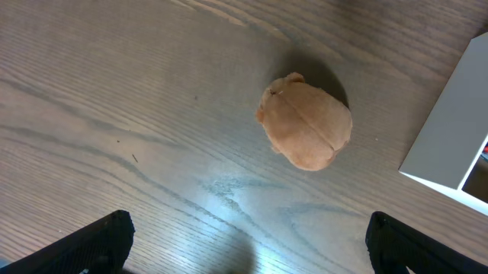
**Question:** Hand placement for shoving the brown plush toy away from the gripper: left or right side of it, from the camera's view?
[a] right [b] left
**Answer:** [b]

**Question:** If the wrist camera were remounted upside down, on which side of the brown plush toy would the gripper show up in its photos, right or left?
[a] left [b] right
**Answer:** [b]

